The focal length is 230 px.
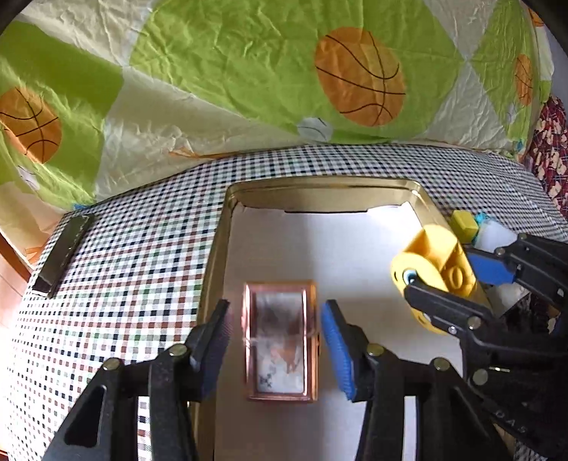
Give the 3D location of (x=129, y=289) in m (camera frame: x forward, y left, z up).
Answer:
(0.192, 0.157, -0.058)

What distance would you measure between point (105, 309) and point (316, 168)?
1.049 feet

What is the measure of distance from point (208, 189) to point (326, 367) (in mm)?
262

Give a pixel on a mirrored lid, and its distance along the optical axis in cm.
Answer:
(281,341), 10.2 cm

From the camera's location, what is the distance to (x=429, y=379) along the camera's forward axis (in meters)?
0.056

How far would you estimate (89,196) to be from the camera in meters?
0.278

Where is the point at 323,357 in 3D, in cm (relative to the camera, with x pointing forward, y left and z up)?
(14.2, -2.8, -8.7)

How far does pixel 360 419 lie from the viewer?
0.107 meters

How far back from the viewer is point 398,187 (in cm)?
22.0

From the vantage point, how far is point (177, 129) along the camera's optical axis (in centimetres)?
28.6

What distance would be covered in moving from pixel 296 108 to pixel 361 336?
300 millimetres

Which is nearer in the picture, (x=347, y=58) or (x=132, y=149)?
(x=347, y=58)

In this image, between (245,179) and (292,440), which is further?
(245,179)

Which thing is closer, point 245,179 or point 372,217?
point 372,217

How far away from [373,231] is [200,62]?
0.283 metres

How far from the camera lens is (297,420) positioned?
0.110 metres

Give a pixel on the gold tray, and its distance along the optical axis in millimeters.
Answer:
(321,185), 229 millimeters

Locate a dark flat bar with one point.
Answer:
(64, 253)

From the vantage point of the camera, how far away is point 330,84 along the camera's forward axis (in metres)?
0.268

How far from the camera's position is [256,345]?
100 millimetres

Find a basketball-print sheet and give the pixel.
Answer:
[245,63]

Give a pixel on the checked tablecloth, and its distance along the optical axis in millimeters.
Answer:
[131, 253], 227 millimeters
